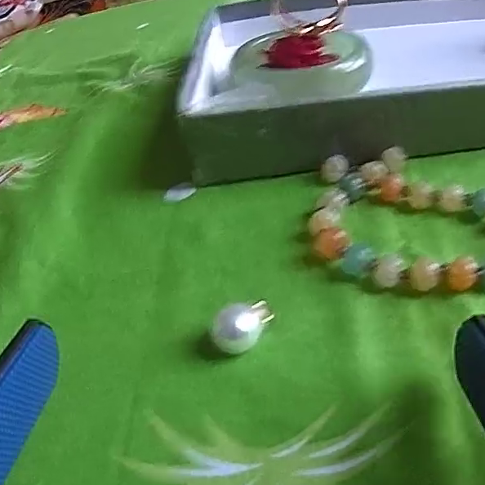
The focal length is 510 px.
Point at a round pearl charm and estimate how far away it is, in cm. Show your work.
Pixel: (233, 328)
Endpoints: (229, 304), (251, 348)
Size in the image = √((251 - 229)² + (348 - 304)²) = 49 px
Physical size ≈ 1.4 cm
Depth = focal length · physical size / size in the image = 510 · 1.4 / 49 = 14.6 cm
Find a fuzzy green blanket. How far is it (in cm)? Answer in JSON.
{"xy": [260, 465], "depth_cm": 10.8}
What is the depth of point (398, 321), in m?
0.138
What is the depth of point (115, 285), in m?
0.169
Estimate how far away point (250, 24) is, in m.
0.335
